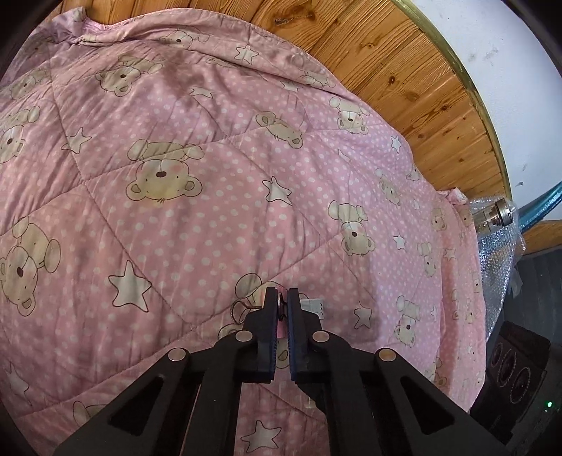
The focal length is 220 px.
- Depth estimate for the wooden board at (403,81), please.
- around 22.6 cm
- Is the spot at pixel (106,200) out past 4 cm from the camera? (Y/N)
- Y
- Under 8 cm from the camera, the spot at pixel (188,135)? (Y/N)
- N
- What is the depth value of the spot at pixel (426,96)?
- around 23.7 cm
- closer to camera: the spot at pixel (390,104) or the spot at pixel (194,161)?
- the spot at pixel (194,161)
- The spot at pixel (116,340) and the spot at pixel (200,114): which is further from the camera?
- the spot at pixel (200,114)
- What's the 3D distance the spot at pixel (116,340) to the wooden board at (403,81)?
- around 43.2 cm
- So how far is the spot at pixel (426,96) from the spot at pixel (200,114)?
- around 34.4 cm
